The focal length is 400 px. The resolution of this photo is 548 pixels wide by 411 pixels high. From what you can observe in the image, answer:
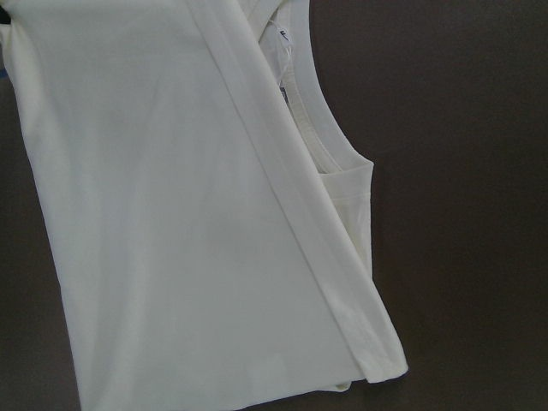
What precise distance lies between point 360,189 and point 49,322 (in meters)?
0.340

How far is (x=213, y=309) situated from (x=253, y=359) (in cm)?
5.2

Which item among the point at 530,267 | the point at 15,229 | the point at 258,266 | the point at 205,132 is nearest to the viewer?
the point at 530,267

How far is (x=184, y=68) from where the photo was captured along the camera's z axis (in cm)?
36.2

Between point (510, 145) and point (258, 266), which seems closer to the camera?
point (510, 145)

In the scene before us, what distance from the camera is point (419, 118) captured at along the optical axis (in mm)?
289

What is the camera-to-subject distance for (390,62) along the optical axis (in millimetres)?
300

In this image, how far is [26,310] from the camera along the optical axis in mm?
417

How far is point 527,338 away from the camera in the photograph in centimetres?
25.4

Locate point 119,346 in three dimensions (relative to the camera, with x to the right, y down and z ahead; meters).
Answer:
(-0.142, 0.130, 0.362)

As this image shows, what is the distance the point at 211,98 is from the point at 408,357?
0.859ft

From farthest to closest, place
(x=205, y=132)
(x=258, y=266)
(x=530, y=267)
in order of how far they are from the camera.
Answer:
(x=205, y=132)
(x=258, y=266)
(x=530, y=267)

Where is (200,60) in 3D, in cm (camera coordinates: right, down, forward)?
(-6.7, -12.9, 35.6)

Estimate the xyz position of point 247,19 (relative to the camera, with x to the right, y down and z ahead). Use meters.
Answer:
(-0.023, -0.157, 0.335)

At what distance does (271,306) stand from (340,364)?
68 millimetres

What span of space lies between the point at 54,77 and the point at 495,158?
0.425 meters

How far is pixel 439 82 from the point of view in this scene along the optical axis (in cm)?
28.6

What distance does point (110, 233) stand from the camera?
0.378 m

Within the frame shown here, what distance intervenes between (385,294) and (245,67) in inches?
8.41

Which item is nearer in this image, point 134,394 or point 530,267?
point 530,267

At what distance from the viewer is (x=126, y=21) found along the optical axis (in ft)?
1.270

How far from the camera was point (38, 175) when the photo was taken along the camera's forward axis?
1.389 ft

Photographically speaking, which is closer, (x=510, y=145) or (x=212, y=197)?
(x=510, y=145)
